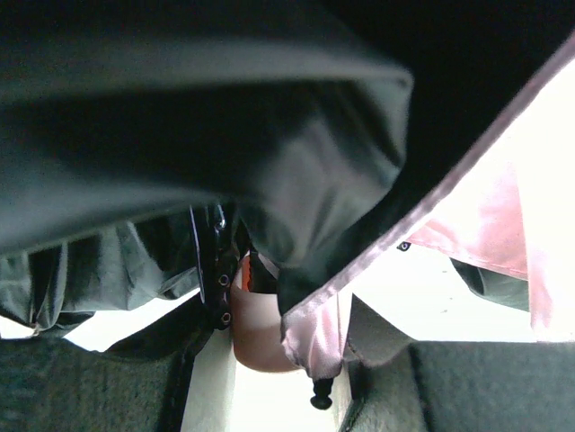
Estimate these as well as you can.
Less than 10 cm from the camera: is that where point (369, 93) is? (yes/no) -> Yes.
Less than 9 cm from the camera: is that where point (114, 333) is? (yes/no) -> No.
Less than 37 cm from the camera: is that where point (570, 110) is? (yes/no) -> Yes.
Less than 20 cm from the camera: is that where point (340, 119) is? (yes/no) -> Yes.
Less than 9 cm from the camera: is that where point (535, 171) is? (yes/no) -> No.
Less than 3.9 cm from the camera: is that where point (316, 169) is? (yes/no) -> No.
